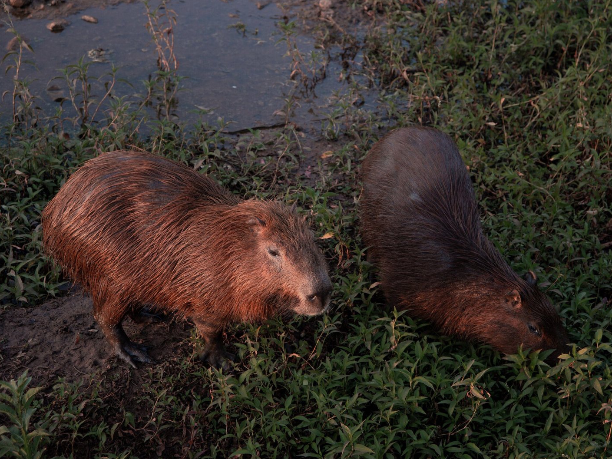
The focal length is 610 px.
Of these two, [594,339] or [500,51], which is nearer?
[594,339]

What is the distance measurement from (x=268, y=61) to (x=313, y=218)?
2.42 metres

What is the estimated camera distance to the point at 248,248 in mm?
3200

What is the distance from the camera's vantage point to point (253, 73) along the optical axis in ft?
19.2

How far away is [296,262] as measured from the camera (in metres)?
3.07

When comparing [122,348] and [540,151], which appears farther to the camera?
[540,151]

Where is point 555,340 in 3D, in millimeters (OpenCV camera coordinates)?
(1381, 615, 3328)

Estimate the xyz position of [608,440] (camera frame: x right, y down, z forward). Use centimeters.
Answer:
(148, 103, 294)

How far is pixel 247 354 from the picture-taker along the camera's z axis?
11.6ft

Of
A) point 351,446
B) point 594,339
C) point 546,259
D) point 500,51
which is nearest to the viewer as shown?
point 351,446

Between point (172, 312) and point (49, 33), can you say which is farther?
point (49, 33)

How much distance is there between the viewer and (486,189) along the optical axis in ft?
15.5

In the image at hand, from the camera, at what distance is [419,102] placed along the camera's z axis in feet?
17.9

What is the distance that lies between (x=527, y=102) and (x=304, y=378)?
11.3 feet

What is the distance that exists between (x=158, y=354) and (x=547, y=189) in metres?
3.10

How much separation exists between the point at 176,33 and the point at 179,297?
3.75 metres

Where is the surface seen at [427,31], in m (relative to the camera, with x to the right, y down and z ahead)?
(1.22, -1.99, 6.07)

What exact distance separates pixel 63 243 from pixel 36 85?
256 cm

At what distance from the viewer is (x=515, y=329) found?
339 centimetres

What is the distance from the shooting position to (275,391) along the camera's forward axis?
3337mm

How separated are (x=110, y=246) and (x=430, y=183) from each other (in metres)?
2.02

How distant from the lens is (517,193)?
185 inches

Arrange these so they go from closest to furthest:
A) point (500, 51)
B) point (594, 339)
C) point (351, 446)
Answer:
1. point (351, 446)
2. point (594, 339)
3. point (500, 51)
